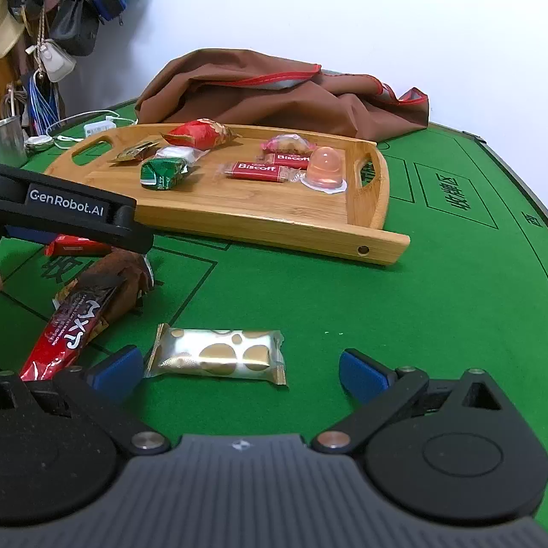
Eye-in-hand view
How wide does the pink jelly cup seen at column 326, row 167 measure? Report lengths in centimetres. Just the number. 3.8
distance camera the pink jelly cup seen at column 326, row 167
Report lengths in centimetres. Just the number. 28.4
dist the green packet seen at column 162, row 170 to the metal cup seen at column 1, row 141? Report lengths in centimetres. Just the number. 36.1
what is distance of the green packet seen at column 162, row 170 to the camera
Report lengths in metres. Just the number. 0.280
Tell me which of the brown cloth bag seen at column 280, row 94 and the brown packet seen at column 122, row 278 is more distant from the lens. brown cloth bag
